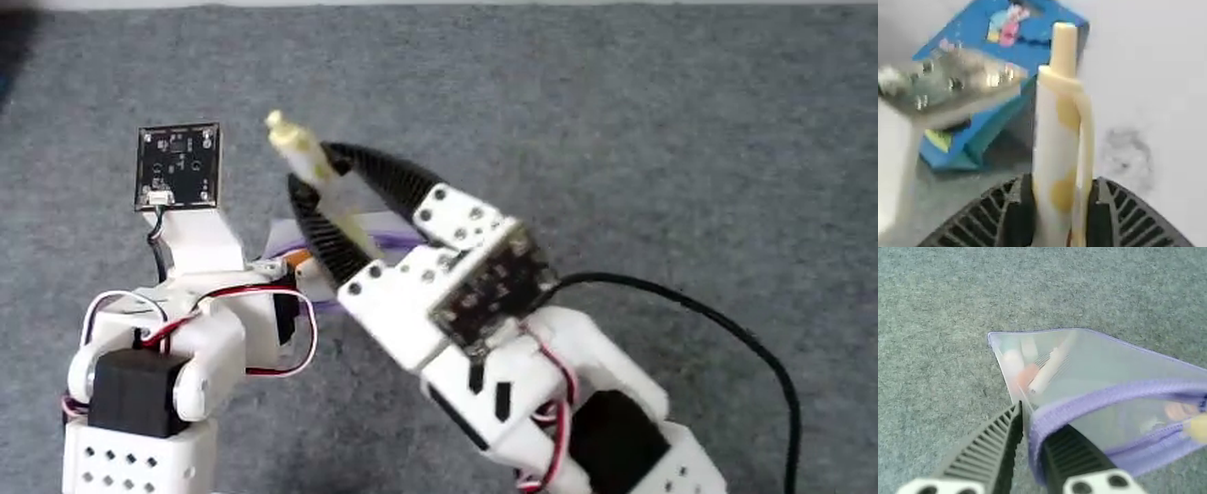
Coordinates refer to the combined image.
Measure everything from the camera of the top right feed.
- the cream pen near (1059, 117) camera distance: 108 millimetres
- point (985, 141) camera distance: 622 millimetres
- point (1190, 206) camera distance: 539 millimetres
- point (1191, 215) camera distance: 540 millimetres
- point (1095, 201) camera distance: 114 millimetres
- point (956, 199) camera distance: 561 millimetres
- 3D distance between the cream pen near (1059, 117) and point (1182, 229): 486 millimetres
